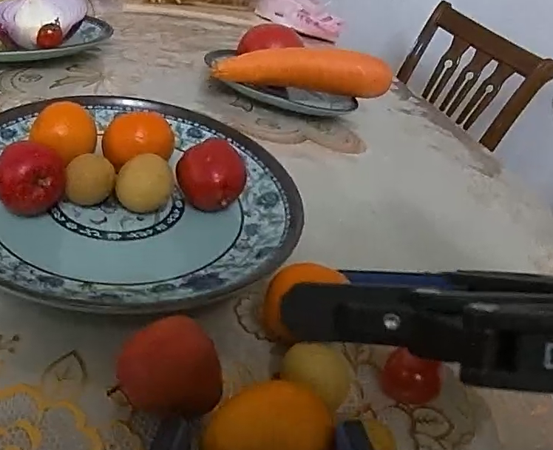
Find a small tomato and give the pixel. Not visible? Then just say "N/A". (49, 35)
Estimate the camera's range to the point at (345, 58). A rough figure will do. Measured from the camera, the point at (345, 58) is 391 mm away.
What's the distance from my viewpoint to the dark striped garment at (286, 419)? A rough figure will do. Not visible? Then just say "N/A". N/A
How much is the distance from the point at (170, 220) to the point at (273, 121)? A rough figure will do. Measured point to point, the point at (170, 220) and the point at (273, 121) are 179 mm apart.
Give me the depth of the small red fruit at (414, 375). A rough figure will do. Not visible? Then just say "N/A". The estimated depth of the small red fruit at (414, 375) from the camera is 155 mm.
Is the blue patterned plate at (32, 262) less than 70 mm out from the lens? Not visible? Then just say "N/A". no
